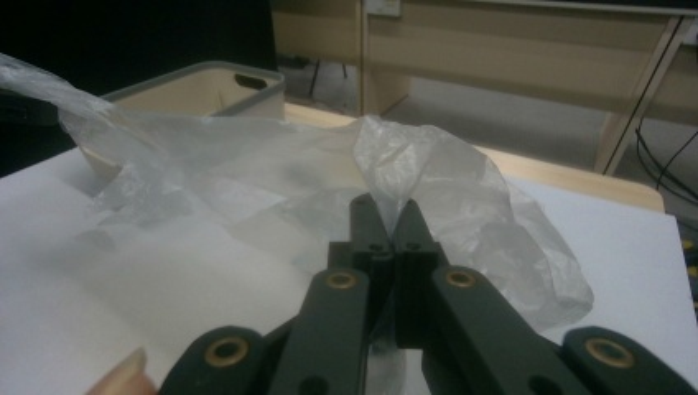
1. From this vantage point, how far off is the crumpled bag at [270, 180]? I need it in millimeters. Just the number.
187
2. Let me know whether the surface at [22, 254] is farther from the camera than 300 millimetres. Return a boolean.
True
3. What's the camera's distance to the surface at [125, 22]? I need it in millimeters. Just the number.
1031
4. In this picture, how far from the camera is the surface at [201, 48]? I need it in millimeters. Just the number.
1254
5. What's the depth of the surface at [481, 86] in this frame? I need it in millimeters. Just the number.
1637
